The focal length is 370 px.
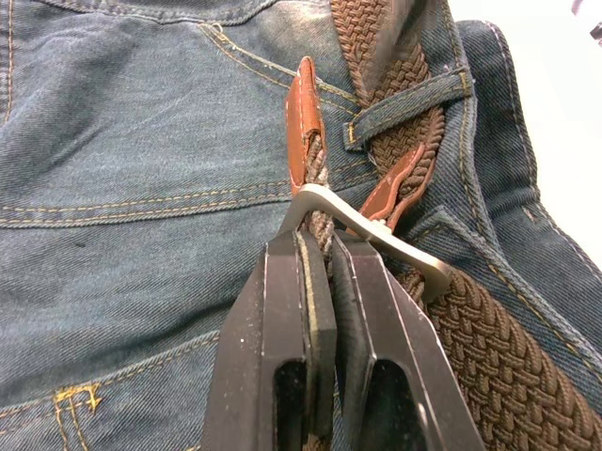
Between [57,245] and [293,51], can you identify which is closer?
[57,245]

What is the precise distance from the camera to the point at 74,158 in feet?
0.551

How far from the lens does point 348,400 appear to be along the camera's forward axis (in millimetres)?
66

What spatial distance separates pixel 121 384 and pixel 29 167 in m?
0.105

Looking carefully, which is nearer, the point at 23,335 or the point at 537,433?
the point at 537,433

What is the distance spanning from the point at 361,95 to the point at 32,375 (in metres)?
0.157

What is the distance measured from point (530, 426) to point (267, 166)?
0.125m

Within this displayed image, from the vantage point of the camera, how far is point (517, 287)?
0.324 feet

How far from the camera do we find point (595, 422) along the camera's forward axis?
76mm

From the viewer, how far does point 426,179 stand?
4.33 inches

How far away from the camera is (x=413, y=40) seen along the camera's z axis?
0.133 meters

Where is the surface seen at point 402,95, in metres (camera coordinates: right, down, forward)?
(0.037, -0.046, 0.130)

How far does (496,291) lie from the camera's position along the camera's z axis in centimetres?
10.1

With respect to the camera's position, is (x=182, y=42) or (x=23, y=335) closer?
(x=23, y=335)

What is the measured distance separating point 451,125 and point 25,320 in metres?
0.164

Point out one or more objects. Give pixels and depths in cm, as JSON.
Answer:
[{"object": "silver buckle", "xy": [395, 246], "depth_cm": 8.8}]

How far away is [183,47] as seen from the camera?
0.202m

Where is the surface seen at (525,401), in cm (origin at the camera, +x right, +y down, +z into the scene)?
(4.9, 3.8, 7.8)
